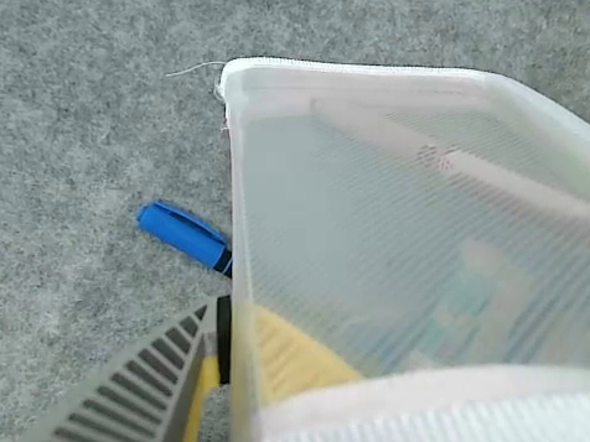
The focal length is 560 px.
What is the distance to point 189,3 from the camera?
0.232 m

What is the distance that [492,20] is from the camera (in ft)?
0.793

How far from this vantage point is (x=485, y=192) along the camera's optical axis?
0.639 ft

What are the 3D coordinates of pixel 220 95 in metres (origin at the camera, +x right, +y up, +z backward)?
(-0.032, 0.053, -0.238)

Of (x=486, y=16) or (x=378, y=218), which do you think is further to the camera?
(x=486, y=16)

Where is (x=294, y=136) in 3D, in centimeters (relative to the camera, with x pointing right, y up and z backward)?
(0.0, 2.8, -18.9)

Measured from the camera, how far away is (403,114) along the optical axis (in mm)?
191

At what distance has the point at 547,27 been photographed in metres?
0.239

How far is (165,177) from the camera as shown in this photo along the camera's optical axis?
0.762 feet

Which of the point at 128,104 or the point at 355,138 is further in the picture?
the point at 128,104

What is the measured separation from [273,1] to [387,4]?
0.047m

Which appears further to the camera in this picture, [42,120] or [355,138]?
[42,120]

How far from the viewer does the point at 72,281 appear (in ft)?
0.749

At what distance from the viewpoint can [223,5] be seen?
23.3 cm

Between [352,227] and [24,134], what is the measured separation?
0.140 metres

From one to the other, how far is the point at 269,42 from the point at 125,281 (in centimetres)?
11.7

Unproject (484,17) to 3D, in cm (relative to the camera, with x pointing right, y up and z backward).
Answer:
(7.8, 8.4, -24.2)

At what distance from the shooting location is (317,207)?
0.185 m

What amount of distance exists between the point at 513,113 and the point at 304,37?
9.0cm

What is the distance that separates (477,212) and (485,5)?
99 millimetres

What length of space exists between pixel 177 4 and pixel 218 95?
0.040m
